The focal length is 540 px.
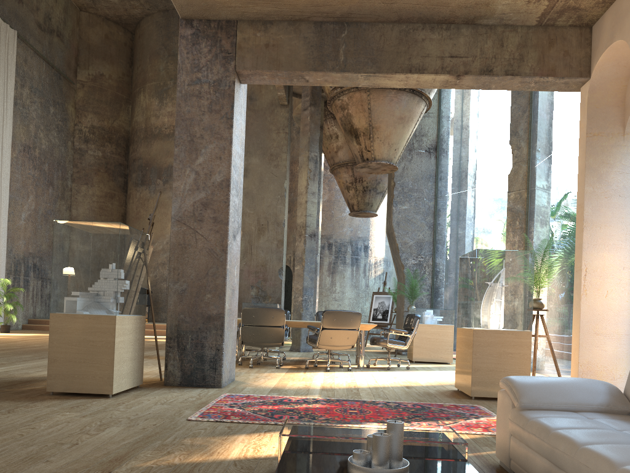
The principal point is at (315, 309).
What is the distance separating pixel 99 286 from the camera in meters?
27.4

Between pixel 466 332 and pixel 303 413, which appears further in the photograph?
pixel 466 332

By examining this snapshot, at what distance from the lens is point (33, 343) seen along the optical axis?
11064 mm

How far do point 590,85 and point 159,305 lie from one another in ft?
53.3

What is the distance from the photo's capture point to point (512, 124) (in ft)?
32.7

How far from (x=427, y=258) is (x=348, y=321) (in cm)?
484

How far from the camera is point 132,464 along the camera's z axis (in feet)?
9.03

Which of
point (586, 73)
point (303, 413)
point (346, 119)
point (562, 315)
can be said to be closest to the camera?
point (303, 413)

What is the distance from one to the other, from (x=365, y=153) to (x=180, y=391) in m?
6.43

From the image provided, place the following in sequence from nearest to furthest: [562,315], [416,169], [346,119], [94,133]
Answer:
[346,119] < [416,169] < [94,133] < [562,315]

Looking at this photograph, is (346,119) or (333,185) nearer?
(346,119)

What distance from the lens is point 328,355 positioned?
26.5 ft

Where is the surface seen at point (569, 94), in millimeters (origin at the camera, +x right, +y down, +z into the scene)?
(6548, -5532, 13916)

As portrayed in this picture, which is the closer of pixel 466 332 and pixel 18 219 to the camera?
pixel 466 332

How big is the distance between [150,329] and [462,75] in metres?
13.6

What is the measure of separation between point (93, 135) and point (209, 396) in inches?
714

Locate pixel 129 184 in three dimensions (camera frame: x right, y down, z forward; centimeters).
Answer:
(-704, -475, 2052)

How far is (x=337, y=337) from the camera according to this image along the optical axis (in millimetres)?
7772

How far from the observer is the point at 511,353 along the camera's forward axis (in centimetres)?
551

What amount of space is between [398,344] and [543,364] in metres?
19.4

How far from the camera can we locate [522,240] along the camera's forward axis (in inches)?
381

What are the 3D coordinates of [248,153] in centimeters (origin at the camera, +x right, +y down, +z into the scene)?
(-155, -366, 1266)

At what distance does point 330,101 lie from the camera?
1028 centimetres
